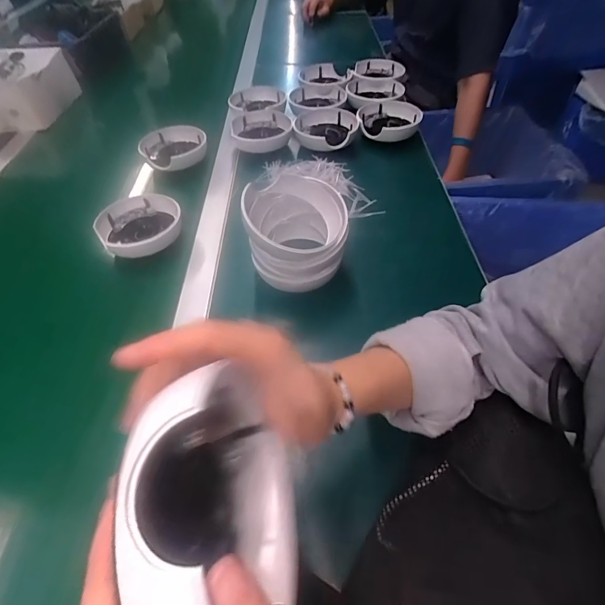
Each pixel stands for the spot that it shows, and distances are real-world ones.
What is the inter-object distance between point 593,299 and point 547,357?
0.055 meters

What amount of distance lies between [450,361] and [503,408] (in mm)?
86

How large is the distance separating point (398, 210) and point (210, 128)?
1276 millimetres

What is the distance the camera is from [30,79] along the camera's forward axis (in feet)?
2.492

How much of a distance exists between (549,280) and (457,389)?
10.3 centimetres

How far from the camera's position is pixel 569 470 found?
28.4 cm

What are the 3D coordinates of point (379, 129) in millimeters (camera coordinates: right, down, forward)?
(138, -309, 683)

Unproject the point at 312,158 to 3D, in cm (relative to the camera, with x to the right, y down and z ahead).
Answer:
(1.9, -26.0, 68.9)

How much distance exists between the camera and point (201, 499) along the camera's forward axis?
0.206m

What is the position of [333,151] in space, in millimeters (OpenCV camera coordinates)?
(56, -267, 676)

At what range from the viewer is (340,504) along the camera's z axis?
355 mm

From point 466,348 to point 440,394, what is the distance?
4.9 cm

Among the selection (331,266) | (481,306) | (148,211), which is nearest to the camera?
(481,306)

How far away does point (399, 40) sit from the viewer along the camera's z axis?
121.1 centimetres

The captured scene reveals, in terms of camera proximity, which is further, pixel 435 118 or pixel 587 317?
pixel 435 118

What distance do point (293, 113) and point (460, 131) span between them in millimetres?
510

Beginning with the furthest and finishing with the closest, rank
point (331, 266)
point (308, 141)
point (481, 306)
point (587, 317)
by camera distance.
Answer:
1. point (308, 141)
2. point (331, 266)
3. point (481, 306)
4. point (587, 317)

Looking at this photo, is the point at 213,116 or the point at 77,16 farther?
the point at 213,116

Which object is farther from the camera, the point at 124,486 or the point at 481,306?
the point at 481,306

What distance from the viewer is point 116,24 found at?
1101mm

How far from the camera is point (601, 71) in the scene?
1747 mm

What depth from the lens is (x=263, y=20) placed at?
1.422m

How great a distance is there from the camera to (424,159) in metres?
0.696
